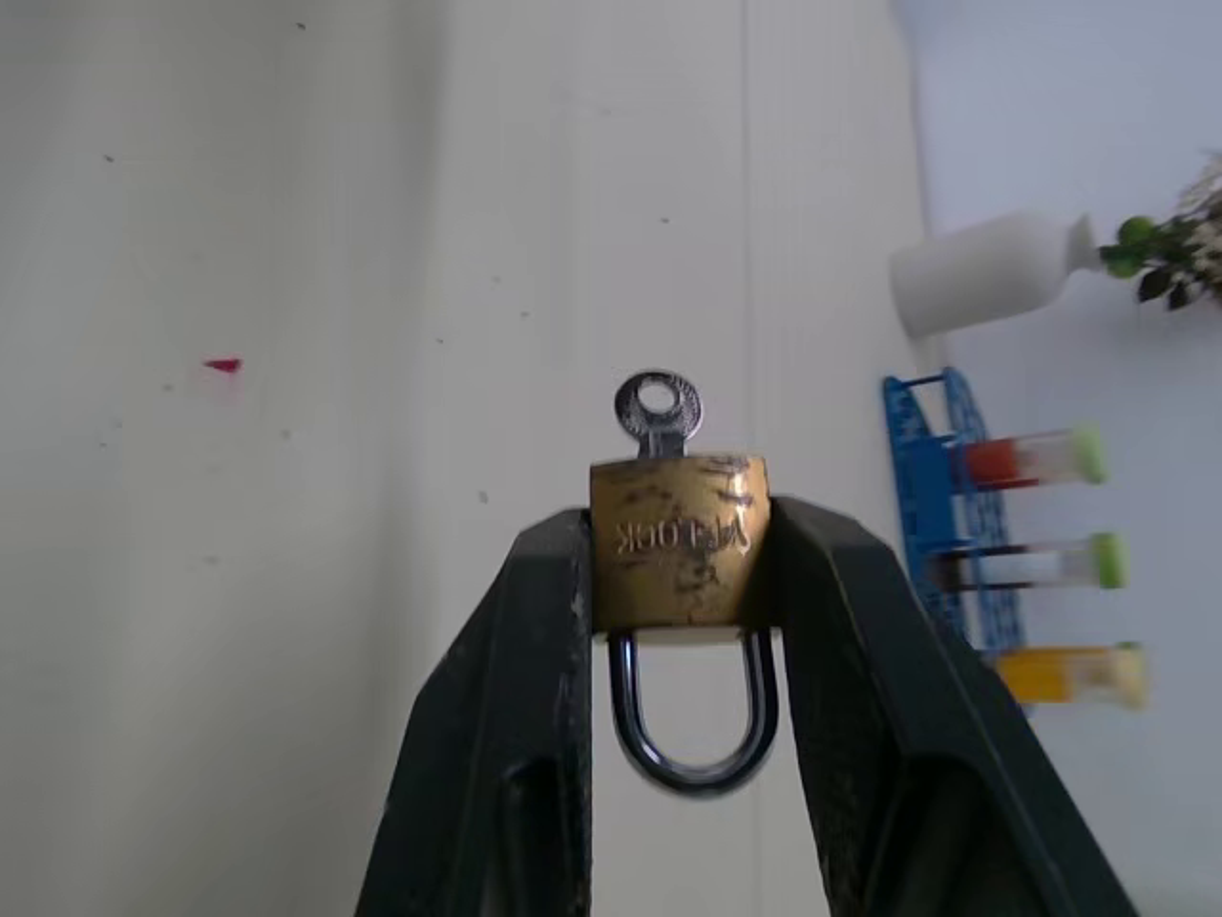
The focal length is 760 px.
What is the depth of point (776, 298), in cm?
38.6
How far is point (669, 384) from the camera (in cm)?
10.5
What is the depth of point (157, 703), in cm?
12.4
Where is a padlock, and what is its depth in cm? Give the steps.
Pixel: (676, 520)
Endpoints: (673, 374), (689, 794)
Size in pixels = √((689 − 673)² + (794 − 374)²) = 420 px
True size ≈ 5.5 cm
Distance = focal length × true size ÷ size in pixels = 760 × 5.5 ÷ 420 = 10.0 cm
